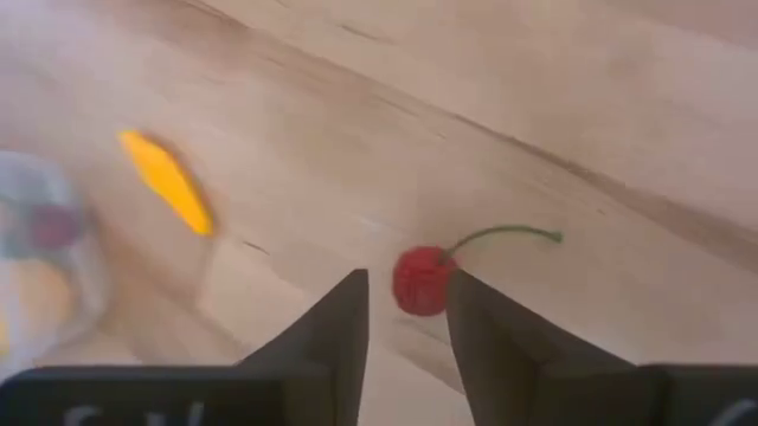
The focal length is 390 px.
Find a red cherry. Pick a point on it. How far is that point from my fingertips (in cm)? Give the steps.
Where the fingertips would meet: at (413, 281), depth ~ 10.9 cm
Red cherry: at (424, 266), depth ~ 13.8 cm
Ahead = object depth - fingertip depth = 13.8 - 10.9 = 2.9 cm
Right of the fingertips ~ 0.7 cm
Down from the fingertips ~ 0.0 cm
Distance = sqrt(ahead**2 + right**2 + down**2) = sqrt(2.9**2 + 0.7**2 + 0.0**2) = 3.0 cm
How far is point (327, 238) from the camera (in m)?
0.160
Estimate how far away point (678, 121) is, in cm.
11.5
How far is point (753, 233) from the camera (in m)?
0.110
